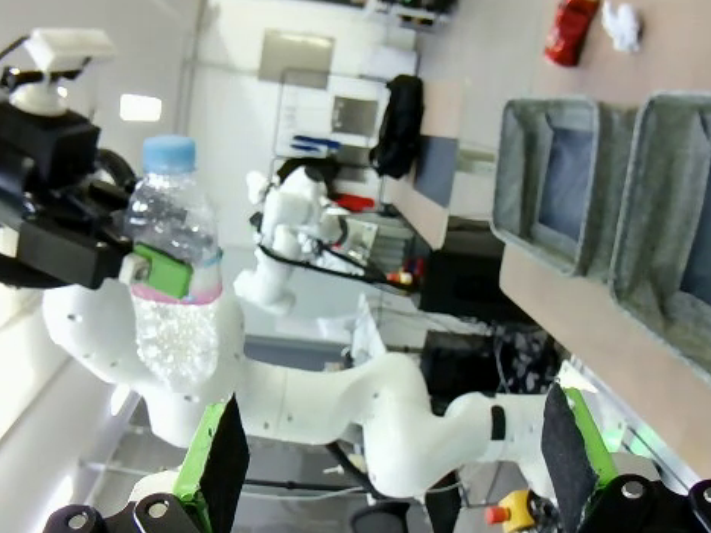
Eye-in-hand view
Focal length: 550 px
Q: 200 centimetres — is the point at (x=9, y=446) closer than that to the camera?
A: No.
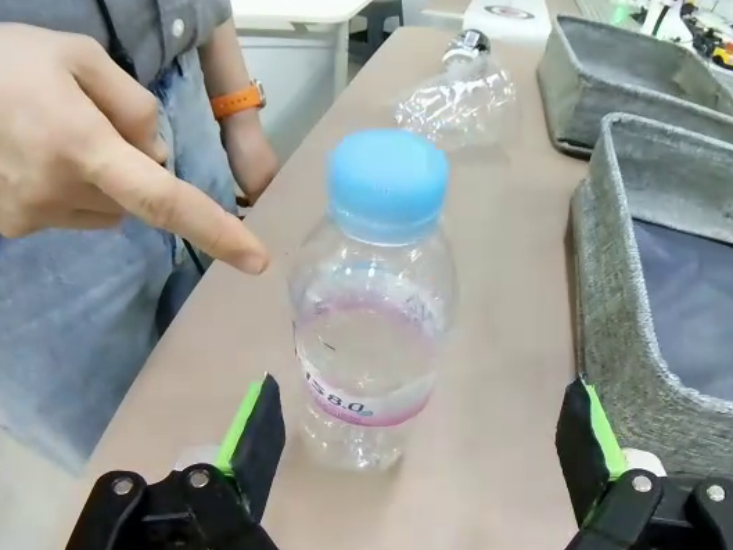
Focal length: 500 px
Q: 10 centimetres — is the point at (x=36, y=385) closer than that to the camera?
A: No.
